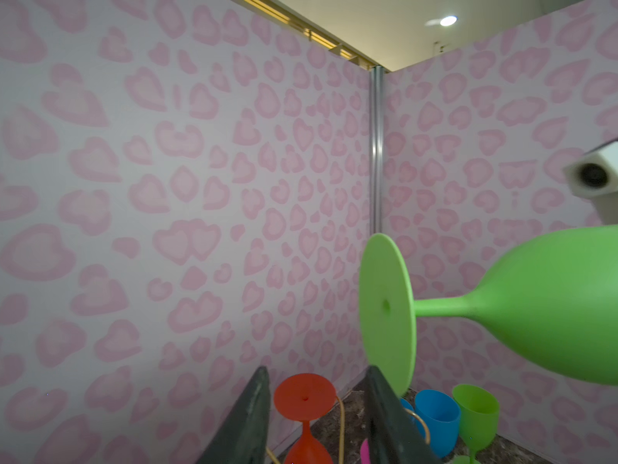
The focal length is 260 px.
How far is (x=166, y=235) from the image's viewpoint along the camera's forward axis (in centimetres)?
46.6

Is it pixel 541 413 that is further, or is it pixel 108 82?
pixel 541 413

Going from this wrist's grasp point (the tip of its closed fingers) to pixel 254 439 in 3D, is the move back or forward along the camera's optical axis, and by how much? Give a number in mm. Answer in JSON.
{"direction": "back", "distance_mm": 21}

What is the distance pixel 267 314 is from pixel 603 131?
0.811 metres

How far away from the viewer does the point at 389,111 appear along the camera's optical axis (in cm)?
83.4

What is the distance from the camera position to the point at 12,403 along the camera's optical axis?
344 mm

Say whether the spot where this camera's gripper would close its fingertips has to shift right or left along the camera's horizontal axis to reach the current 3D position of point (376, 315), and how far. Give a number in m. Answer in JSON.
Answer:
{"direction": "right", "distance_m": 0.039}

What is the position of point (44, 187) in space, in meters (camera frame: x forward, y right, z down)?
(0.358, -0.357, -0.057)

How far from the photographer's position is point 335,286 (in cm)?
78.8

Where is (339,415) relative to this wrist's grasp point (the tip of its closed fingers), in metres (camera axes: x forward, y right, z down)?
(0.626, 0.084, 0.426)

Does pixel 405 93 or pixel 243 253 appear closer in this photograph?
pixel 243 253

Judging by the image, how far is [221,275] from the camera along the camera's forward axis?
0.539 meters

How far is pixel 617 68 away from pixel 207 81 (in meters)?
0.809

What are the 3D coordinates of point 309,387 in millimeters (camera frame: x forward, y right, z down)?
(333, 1, 186)

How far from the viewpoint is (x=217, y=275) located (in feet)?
1.747

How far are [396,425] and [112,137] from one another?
19.95 inches

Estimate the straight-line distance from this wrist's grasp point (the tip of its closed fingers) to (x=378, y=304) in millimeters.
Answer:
71

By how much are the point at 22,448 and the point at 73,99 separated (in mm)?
448

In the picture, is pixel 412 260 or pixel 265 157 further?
pixel 412 260

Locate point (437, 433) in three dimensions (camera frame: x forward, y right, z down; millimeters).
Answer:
(488, 246, 359)

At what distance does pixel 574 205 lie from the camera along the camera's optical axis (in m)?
0.564

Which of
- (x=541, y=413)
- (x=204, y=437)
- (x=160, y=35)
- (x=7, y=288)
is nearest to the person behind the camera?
(x=7, y=288)

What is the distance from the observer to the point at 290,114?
25.34 inches

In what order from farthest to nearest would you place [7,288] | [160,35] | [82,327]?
1. [160,35]
2. [82,327]
3. [7,288]

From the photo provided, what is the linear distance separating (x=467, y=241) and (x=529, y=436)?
1.614 feet

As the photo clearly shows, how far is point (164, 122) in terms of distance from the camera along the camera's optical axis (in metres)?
0.456

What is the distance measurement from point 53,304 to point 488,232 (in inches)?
35.41
